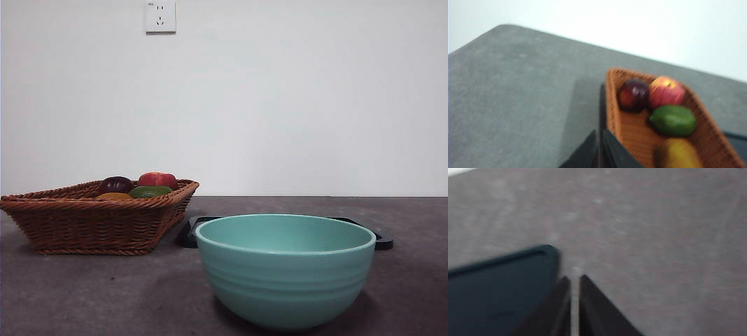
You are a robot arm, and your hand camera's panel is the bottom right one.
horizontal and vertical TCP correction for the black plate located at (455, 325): 12.1 cm left; 17.5 cm down
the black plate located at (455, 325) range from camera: 36.1 cm
